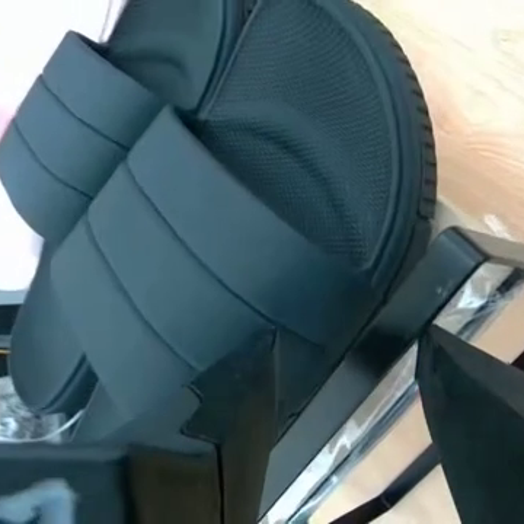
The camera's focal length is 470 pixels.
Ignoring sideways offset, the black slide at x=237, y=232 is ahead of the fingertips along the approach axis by 1.2 inches.
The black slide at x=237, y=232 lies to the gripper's left.
